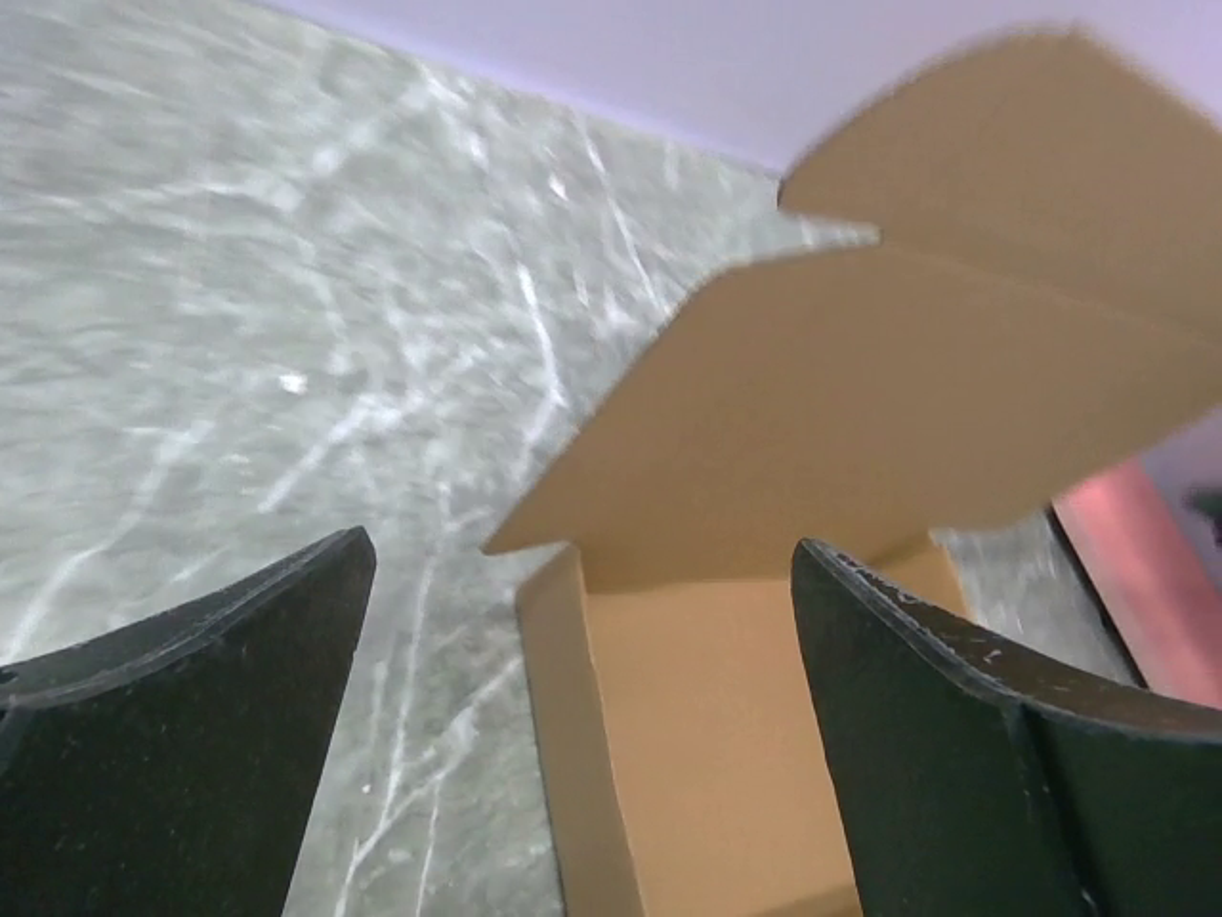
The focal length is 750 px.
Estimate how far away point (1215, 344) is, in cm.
31.1
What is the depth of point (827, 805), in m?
0.41
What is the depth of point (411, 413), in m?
0.39
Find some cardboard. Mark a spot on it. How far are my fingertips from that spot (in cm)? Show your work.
Where the fingertips would meet: at (578, 552), depth: about 14.9 cm
Cardboard: at (863, 400), depth: about 27.6 cm
Ahead = object depth - fingertip depth = 27.6 - 14.9 = 12.7 cm
Right of the fingertips: about 10.0 cm
Down from the fingertips: about -4.1 cm
Straight-line distance = sqrt(ahead^2 + right^2 + down^2) = sqrt(12.7^2 + 10.0^2 + (-4.1)^2) = 16.7 cm
